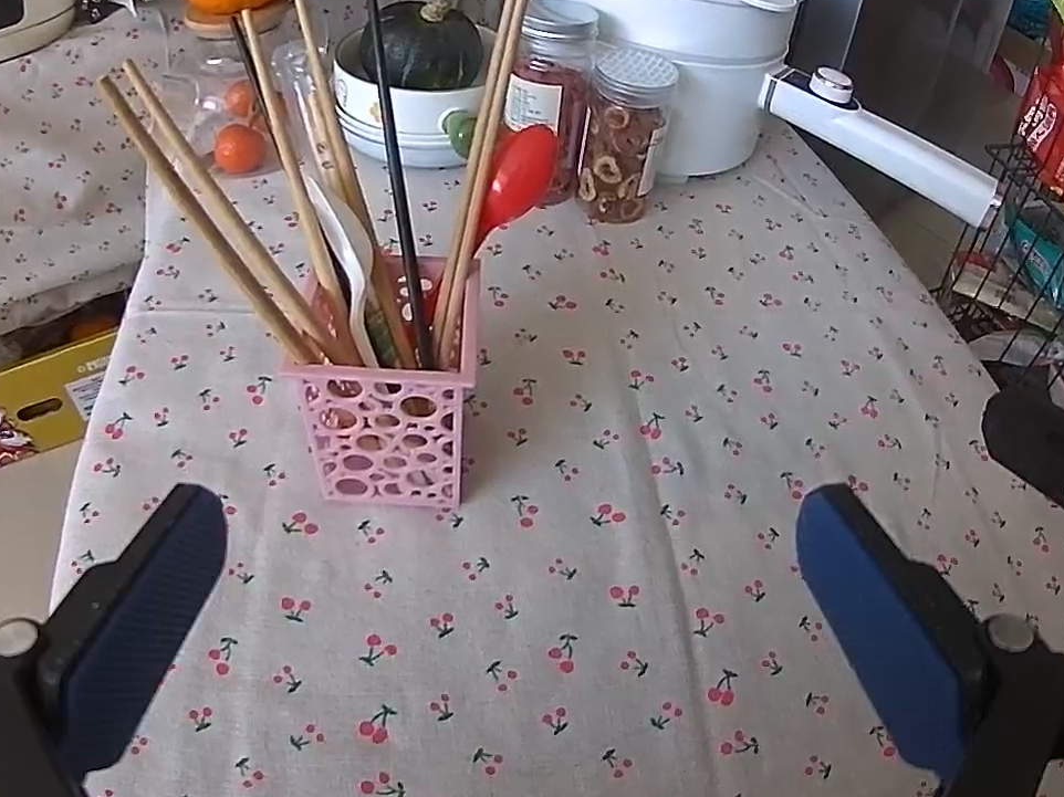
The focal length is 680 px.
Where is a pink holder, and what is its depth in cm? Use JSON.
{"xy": [383, 418], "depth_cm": 27.6}
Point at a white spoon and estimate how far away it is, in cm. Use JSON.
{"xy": [348, 253], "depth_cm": 28.5}
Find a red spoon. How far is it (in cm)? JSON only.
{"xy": [514, 179], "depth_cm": 28.1}
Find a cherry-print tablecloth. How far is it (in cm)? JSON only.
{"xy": [595, 652], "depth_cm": 26.8}
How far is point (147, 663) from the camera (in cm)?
7.5
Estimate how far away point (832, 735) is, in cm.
23.3
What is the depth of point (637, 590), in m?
0.291
